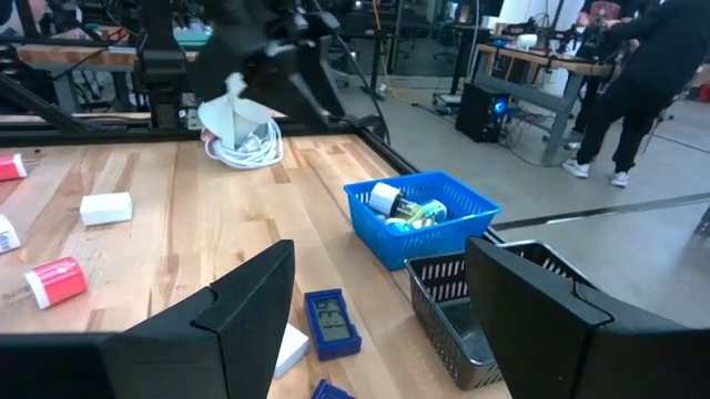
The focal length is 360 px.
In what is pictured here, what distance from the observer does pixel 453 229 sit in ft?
1.263

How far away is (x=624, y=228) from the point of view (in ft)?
7.381

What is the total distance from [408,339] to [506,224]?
2.073 meters

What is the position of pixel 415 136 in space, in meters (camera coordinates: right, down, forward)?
(0.595, -0.604, 3.493)

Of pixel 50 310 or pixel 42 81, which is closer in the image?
pixel 50 310

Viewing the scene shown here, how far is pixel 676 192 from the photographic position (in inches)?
110.94

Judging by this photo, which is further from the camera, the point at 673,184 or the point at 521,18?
the point at 521,18

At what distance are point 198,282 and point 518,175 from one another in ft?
9.535

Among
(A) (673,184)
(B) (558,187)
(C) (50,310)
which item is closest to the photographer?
(C) (50,310)

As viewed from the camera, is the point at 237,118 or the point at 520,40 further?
the point at 520,40

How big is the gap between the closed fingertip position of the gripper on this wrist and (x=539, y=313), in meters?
0.047

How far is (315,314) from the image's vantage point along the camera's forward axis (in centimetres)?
31.1

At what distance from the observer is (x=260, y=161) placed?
0.598 meters

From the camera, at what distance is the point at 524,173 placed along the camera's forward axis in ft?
9.540

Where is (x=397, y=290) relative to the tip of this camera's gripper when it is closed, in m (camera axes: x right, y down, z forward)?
(0.034, 0.073, 0.254)

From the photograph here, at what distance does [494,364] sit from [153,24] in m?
0.630

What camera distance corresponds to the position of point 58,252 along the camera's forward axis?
37.1 centimetres

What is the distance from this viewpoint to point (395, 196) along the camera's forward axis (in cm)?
41.4

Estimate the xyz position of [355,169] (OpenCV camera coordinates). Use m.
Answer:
(0.003, -0.053, 0.629)

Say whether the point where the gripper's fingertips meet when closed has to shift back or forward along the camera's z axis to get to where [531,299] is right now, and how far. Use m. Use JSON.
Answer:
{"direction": "back", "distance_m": 0.037}

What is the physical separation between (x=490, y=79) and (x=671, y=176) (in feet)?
5.830

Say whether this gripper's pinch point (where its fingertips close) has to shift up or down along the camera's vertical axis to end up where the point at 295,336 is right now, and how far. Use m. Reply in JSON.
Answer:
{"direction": "down", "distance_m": 0.090}

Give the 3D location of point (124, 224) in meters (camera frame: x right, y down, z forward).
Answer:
(-0.271, 0.030, 0.425)

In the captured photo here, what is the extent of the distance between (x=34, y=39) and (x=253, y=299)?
78.40 inches

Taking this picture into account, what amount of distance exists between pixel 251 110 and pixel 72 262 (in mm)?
337

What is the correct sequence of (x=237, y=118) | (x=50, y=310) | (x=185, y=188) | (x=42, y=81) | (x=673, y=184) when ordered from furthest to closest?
(x=673, y=184)
(x=42, y=81)
(x=237, y=118)
(x=185, y=188)
(x=50, y=310)

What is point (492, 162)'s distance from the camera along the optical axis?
120.19 inches
